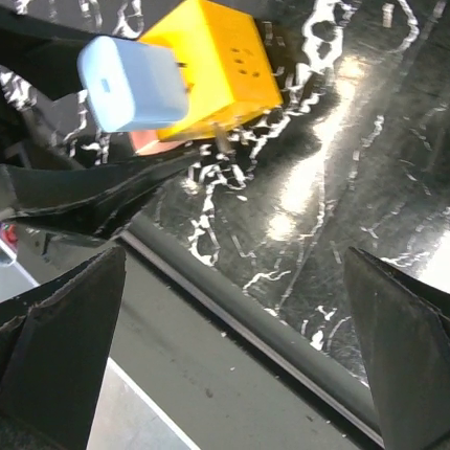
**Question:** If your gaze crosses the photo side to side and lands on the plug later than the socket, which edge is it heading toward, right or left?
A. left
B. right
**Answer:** A

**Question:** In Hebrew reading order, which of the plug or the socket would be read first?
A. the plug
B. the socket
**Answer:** B

